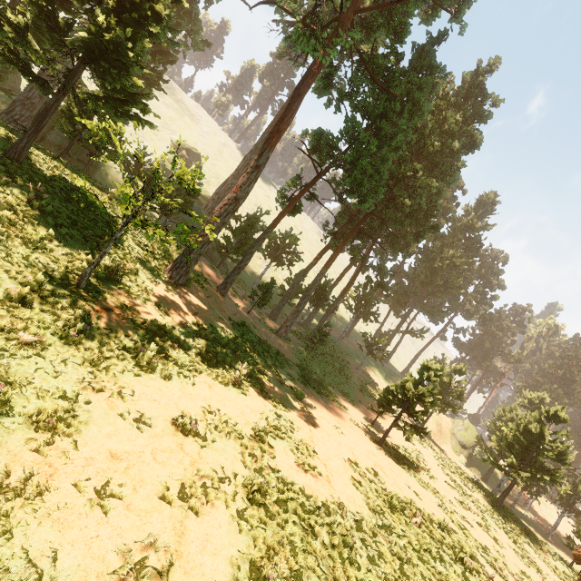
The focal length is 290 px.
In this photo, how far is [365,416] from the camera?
2375 centimetres

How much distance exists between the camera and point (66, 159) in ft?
81.6

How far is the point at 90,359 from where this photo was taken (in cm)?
733

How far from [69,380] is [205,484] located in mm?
3664

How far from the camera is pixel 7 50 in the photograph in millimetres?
10961

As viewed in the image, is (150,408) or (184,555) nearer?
(184,555)

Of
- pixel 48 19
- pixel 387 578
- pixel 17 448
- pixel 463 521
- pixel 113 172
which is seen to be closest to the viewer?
pixel 17 448

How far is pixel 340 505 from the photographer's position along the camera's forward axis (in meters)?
7.86

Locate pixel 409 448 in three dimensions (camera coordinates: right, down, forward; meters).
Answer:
(9.18, 12.11, 22.34)

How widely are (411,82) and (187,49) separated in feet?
77.5

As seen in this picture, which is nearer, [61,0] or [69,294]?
[69,294]

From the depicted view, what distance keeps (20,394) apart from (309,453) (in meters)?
7.78

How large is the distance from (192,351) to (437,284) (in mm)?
43047

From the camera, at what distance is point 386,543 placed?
7.46m

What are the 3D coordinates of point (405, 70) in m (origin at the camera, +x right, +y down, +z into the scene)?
(8.39, -16.09, 21.23)

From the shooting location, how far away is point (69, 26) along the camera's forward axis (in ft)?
35.9

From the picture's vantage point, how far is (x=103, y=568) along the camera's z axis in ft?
11.7

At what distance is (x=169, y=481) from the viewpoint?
5.28m

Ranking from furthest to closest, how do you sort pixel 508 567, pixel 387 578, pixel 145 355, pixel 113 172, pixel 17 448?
pixel 113 172
pixel 508 567
pixel 145 355
pixel 387 578
pixel 17 448

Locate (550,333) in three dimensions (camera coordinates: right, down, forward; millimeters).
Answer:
(66197, 10975, 73938)

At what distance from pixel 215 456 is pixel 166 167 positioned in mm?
40239

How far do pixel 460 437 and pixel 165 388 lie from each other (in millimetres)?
48217

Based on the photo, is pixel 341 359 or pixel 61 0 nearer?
pixel 61 0
